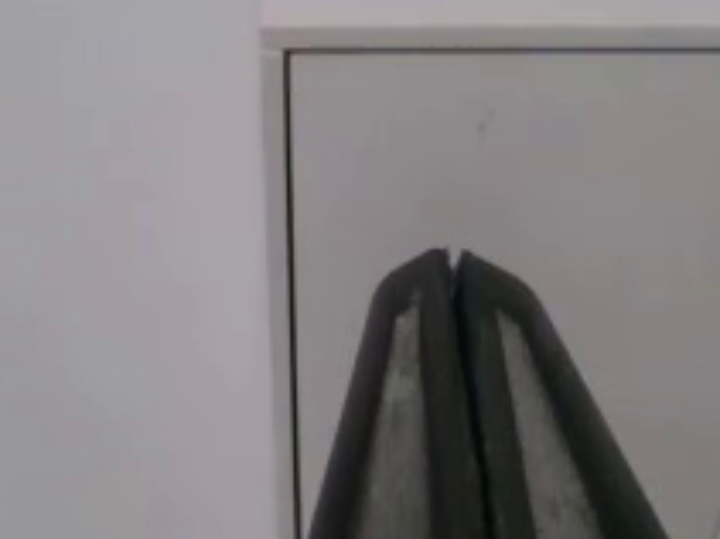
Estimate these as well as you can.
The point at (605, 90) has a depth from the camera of 442 mm.
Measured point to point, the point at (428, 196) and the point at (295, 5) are 92 mm apart.
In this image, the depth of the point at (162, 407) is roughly 861 mm.
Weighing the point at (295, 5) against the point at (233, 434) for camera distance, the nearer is the point at (295, 5).
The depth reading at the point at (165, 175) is 748 mm.
